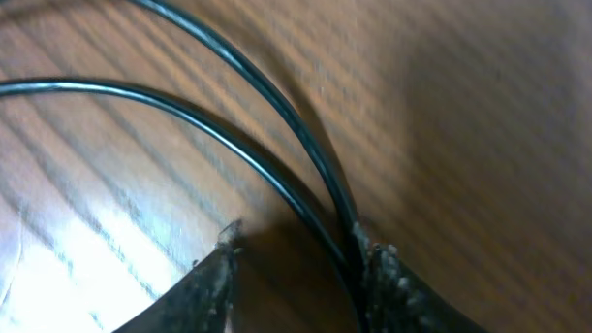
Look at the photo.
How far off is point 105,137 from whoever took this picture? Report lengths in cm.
9.9 cm
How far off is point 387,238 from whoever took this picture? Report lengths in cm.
10.4 cm
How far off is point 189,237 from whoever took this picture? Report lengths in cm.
9.9 cm
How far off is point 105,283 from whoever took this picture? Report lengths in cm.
9.6 cm
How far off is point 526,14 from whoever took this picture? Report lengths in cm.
11.3 cm
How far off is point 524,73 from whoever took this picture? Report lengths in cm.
11.2 cm
